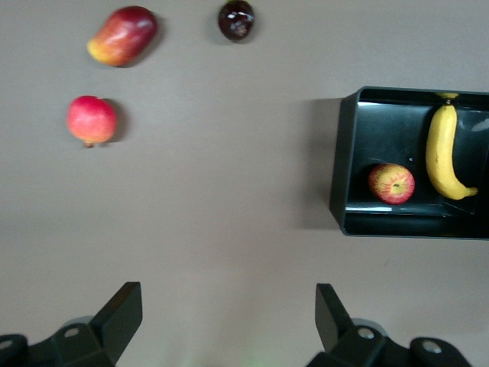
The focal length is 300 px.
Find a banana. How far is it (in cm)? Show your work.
Location: (442, 176)
Edges: (434, 113), (457, 199)
Size in pixels = sqrt((457 - 434)^2 + (199 - 113)^2) = 89 px
Physical size: about 16.9 cm
Distance = focal length * physical size / size in pixels = 300 * 16.9 / 89 = 57.0 cm
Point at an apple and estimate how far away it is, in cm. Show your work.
Location: (391, 181)
Edges: (391, 163), (391, 204)
Size in pixels = 204 - 163 = 41 px
Physical size: about 7.4 cm
Distance = focal length * physical size / size in pixels = 300 * 7.4 / 41 = 54.1 cm
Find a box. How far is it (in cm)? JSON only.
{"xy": [384, 121], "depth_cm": 56.0}
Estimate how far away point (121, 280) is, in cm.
61.7
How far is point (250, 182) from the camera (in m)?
0.577
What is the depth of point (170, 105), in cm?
54.0
